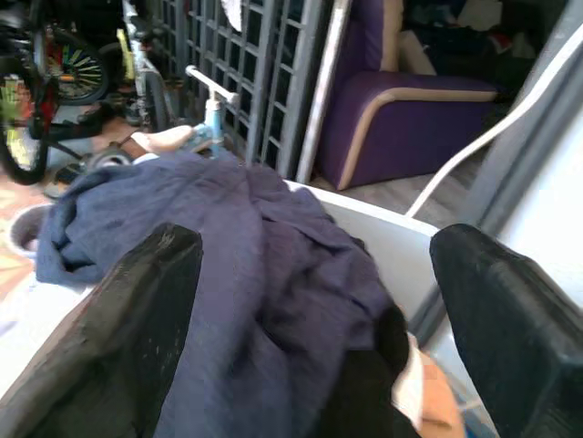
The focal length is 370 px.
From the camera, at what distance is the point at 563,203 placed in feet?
2.08

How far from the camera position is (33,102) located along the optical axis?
4.140 ft

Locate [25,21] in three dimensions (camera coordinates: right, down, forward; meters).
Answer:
(-0.896, -0.640, 1.240)

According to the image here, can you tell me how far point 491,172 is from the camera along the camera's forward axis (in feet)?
2.22

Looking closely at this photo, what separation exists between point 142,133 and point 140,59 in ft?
1.69

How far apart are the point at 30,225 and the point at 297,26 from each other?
1017 mm

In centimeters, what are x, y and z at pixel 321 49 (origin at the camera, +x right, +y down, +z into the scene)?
(9.0, -50.9, 115.1)

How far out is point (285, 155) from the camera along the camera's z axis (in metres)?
1.25

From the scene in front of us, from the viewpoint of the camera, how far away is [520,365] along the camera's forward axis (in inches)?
2.59

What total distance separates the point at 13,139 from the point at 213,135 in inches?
25.36

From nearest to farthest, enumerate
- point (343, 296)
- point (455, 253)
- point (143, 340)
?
point (143, 340), point (455, 253), point (343, 296)

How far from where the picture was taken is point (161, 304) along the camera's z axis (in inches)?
2.81

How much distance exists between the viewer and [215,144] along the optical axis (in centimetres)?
137.9

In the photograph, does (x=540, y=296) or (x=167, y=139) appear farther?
(x=167, y=139)

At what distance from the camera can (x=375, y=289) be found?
22.8 centimetres

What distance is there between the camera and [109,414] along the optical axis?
0.06 meters

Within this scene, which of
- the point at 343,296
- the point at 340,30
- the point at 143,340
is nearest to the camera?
the point at 143,340

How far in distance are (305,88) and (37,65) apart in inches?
37.85

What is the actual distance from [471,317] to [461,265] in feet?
0.04

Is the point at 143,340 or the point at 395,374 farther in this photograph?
the point at 395,374

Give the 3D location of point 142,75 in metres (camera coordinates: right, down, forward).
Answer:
(-0.616, -0.566, 1.516)

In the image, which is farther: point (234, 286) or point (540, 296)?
point (234, 286)

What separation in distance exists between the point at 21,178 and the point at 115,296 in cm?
142.3
